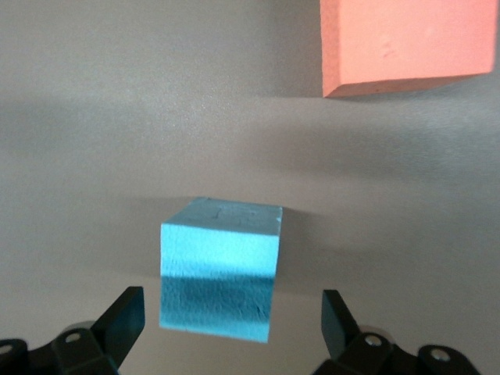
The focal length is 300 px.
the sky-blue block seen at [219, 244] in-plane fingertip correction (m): 0.005 left and 0.038 up
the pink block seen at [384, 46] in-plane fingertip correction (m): 0.066 right and 0.126 up
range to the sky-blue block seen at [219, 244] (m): 0.146
